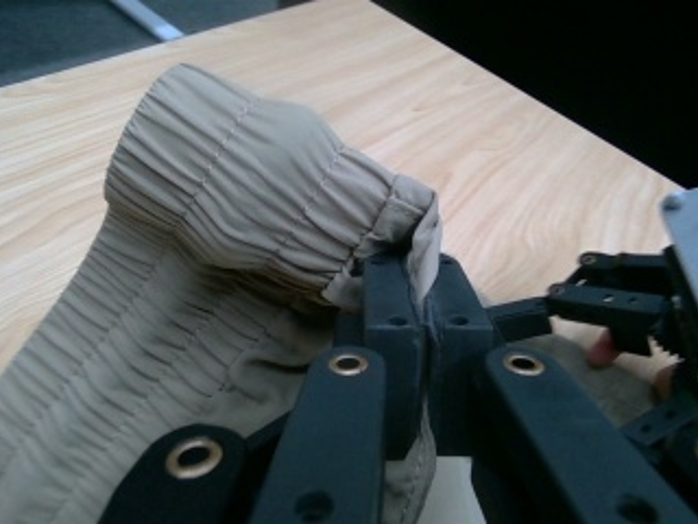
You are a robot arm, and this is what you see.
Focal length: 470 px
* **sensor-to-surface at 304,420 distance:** 6.0 cm.
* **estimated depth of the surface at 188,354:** 13.1 cm.
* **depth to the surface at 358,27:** 45.4 cm.
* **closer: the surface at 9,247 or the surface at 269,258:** The surface at 269,258.
